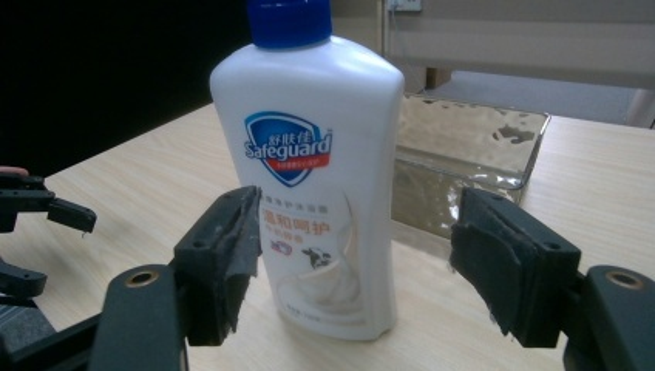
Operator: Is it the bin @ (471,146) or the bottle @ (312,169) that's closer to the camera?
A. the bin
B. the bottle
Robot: B. the bottle
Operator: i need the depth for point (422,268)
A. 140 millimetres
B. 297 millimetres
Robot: B. 297 millimetres
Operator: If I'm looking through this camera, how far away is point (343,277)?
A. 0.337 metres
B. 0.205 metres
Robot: B. 0.205 metres
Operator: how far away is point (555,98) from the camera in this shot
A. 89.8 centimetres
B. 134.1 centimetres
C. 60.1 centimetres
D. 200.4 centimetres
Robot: D. 200.4 centimetres
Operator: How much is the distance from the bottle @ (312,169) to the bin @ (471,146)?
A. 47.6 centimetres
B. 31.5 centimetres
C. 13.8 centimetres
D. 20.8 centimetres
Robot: B. 31.5 centimetres
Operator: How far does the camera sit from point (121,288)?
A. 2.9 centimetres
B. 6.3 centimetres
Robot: B. 6.3 centimetres
